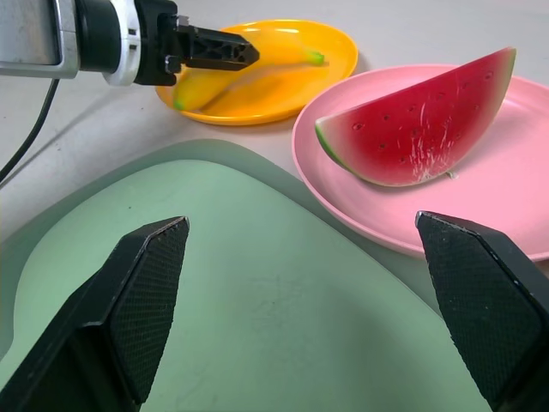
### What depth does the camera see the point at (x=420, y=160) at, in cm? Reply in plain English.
The point at (x=420, y=160) is at a depth of 22.1 centimeters.

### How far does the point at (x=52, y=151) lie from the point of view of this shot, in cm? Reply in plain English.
The point at (x=52, y=151) appears at a camera distance of 33.7 centimeters.

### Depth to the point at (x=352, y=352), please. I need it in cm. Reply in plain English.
In camera coordinates, the point at (x=352, y=352) has a depth of 16.5 centimeters.

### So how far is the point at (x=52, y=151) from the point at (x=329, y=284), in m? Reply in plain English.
Straight-line distance, the point at (x=52, y=151) to the point at (x=329, y=284): 0.307 meters.

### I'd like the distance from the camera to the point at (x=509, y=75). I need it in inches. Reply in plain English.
The depth of the point at (x=509, y=75) is 8.4 inches.

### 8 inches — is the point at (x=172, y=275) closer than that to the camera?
yes

